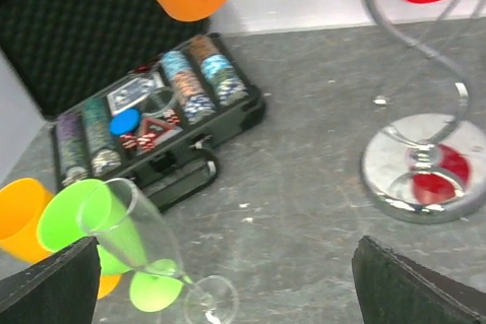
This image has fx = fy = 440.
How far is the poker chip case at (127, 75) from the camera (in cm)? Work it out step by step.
Real span ≈ 31.3 cm
Endpoints: (50, 122), (207, 27)
Apparent span = sqrt((207 - 50)^2 + (122 - 27)^2) = 184 px
Distance from the camera = focal length * real span / apparent span = 440 * 31.3 / 184 = 74.8 cm
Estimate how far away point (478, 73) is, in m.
0.55
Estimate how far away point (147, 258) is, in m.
0.39
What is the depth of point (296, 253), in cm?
50.2
